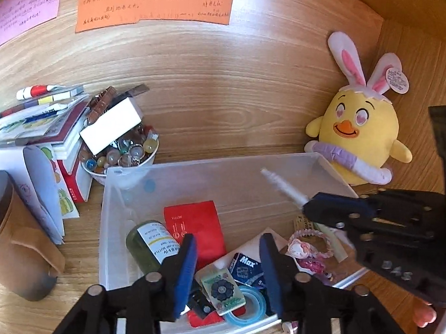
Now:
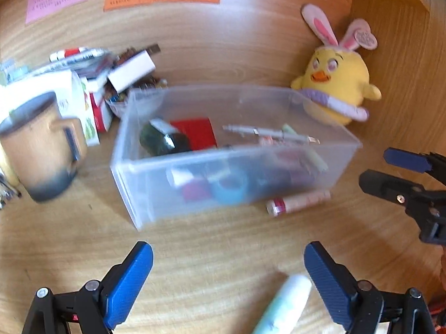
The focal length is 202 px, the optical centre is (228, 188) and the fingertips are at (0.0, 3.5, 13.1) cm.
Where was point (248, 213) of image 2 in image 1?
out of view
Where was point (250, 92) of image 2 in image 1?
[263, 162]
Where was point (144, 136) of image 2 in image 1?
[131, 240]
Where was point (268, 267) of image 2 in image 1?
out of view
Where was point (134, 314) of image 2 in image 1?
out of view
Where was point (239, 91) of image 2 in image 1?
[251, 162]
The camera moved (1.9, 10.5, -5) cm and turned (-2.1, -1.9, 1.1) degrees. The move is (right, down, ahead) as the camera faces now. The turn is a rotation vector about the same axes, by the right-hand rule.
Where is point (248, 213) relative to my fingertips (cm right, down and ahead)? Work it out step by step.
Same point in image 1: out of view, so can't triangulate
Estimated depth ≈ 20.6 cm
Right of the camera = (x − centre x) × depth ÷ focal length = (248 − 228) × 20.6 ÷ 202 = 2.0 cm
Down from the camera = (y − centre y) × depth ÷ focal length = (213 − 188) × 20.6 ÷ 202 = 2.5 cm
From the fingertips = (right, down, depth) − fingertips = (2.0, 2.5, 20.6) − (0.0, 3.5, 13.1) = (2.0, -1.0, 7.5) cm
Would closing now pinch that exact spot? no
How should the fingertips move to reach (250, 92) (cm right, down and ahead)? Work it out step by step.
Same point in image 1: (263, 162)
Lens distortion: too large to triangulate
Estimated depth ≈ 27.5 cm
Right of the camera ≈ 3.2 cm
Down from the camera ≈ -14.5 cm
From the fingertips = (right, down, depth) − fingertips = (3.2, -14.5, 27.5) − (0.0, 3.5, 13.1) = (3.2, -18.0, 14.4) cm
Would closing now pinch that exact spot? no
